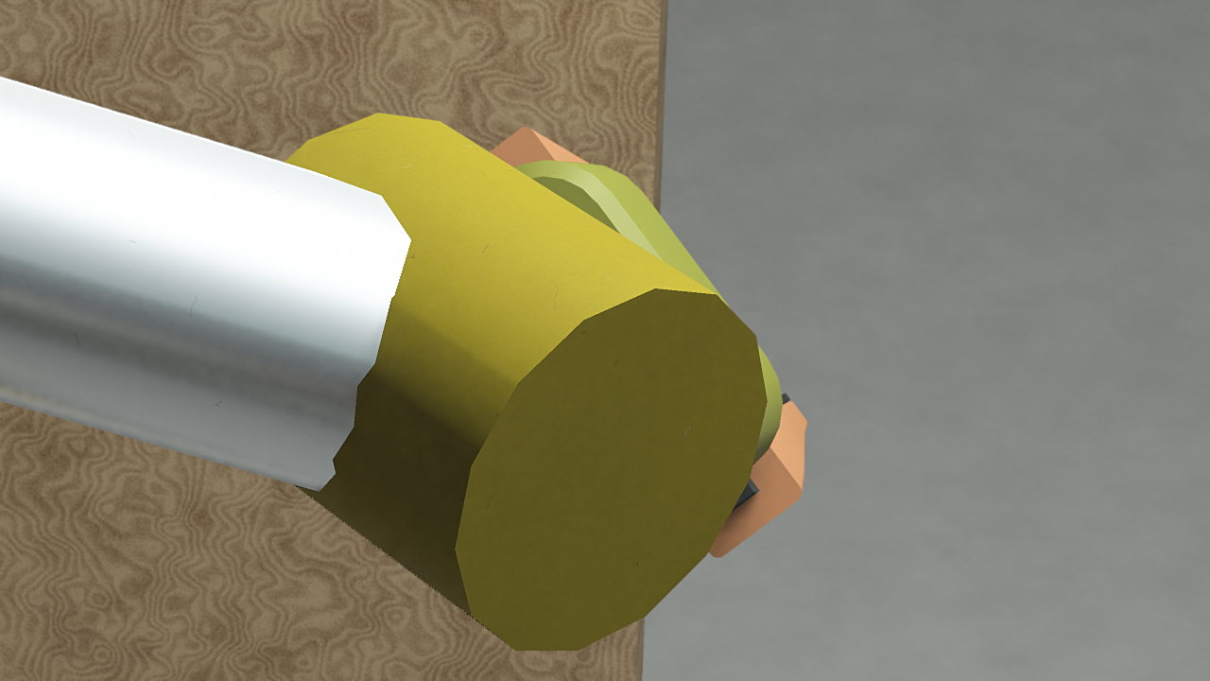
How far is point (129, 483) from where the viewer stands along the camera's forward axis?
2.218 m

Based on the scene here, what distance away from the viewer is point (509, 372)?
25.85 inches

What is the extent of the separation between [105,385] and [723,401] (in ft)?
0.347

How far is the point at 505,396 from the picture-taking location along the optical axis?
25.79 inches

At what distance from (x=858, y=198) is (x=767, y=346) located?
230 millimetres

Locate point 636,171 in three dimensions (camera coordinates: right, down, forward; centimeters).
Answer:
(1.6, -8.7, 208.6)

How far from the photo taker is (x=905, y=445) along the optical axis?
9.279 ft

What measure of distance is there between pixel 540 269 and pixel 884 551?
6.772 ft

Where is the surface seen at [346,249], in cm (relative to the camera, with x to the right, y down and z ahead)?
(-4.3, -1.5, 67.7)

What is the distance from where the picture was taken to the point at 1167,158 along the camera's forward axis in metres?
3.180

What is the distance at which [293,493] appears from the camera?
221.3 centimetres

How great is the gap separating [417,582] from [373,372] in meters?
1.572

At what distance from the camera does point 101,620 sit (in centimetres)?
227.1

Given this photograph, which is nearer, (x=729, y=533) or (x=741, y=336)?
(x=741, y=336)

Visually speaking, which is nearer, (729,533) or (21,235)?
(21,235)

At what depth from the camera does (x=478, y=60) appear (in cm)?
205.8

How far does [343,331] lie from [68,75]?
1435mm

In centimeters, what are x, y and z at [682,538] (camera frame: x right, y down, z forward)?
(1.4, 3.4, 70.1)

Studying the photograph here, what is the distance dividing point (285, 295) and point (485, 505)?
0.049m

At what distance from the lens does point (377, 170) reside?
2.288 ft
